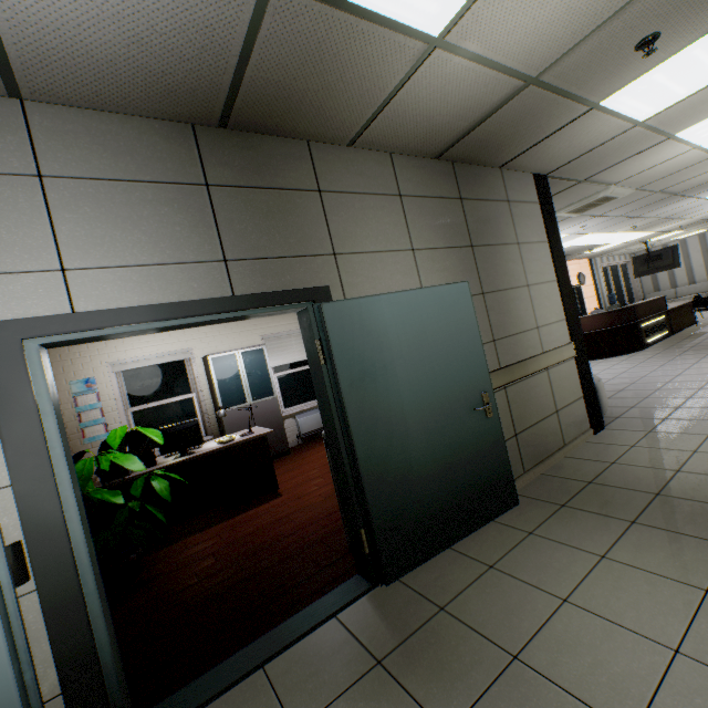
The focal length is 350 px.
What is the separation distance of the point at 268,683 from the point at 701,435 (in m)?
4.57

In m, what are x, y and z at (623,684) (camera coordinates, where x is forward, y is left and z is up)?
(1.54, -1.18, -1.44)

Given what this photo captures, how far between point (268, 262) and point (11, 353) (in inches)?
55.1

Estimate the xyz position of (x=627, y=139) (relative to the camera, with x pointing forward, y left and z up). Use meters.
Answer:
(3.97, -3.07, 2.40)

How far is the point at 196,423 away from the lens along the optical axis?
4527 mm

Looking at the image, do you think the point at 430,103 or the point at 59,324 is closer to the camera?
the point at 59,324

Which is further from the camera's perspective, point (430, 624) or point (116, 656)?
point (430, 624)

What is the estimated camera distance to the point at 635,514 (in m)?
2.66

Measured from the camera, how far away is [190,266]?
2127mm

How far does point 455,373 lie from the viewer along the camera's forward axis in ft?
9.68

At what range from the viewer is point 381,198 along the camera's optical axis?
2992mm

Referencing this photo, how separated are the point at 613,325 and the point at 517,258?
7001 mm

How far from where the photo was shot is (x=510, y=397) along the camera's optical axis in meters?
3.60

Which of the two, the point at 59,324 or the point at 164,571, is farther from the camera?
the point at 164,571

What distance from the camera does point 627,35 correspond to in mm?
2326

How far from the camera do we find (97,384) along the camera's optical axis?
5.88 meters

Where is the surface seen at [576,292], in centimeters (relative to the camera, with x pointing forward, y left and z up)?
(1367, -861, 237)

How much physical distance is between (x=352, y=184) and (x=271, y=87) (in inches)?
36.5

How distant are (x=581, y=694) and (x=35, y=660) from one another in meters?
2.42

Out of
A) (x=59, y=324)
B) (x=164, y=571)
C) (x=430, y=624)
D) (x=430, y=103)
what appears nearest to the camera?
(x=59, y=324)

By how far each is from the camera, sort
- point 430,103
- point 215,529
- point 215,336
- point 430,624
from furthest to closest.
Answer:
point 215,336
point 215,529
point 430,103
point 430,624

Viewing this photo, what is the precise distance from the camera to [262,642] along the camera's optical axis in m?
2.23

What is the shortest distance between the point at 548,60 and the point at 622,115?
5.50 feet
